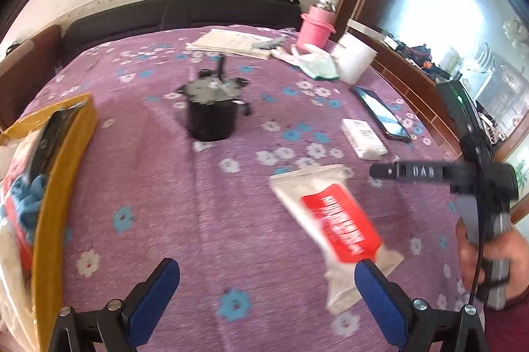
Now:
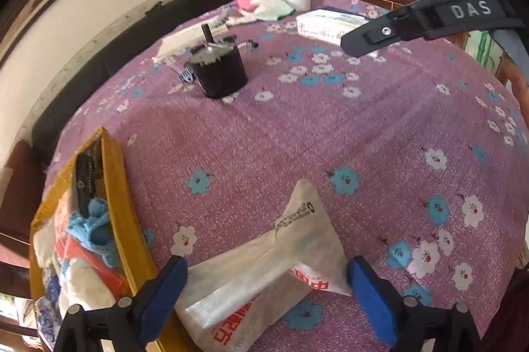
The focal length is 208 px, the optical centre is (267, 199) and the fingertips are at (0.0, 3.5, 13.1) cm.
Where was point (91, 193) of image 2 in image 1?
[47, 157]
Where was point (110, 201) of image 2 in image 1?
[48, 190]
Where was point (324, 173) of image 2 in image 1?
[221, 287]
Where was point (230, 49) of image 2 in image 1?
[227, 98]
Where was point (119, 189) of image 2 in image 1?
[65, 175]
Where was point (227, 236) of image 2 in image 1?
[118, 285]
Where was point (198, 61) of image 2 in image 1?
[193, 92]
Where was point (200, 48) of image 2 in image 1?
[206, 77]
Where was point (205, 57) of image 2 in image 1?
[203, 91]
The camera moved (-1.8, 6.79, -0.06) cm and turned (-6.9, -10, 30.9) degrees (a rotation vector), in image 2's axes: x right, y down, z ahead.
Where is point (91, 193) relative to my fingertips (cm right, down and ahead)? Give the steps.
Same point in image 1: (47, 157)
Lens distortion: too large to triangulate
Depth ≈ 16.5 cm
Right of the camera ≈ -19.2 cm
Down from the camera ≈ -0.7 cm
Offset = (right, down, depth) - fingertips = (-19.2, -0.7, 16.5) - (0.0, 3.5, 13.1) = (-19.2, -4.2, 3.4) cm
Would closing now pinch that exact spot? no
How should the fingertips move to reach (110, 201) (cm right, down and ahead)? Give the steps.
Same point in image 1: (48, 190)
Lens distortion: too large to triangulate
Depth ≈ 12.9 cm
Right of the camera ≈ -12.4 cm
Down from the camera ≈ 0.2 cm
Offset = (right, down, depth) - fingertips = (-12.4, 0.2, 12.9) - (0.0, 3.5, 13.1) = (-12.4, -3.3, -0.2) cm
Would closing now pinch that exact spot? no
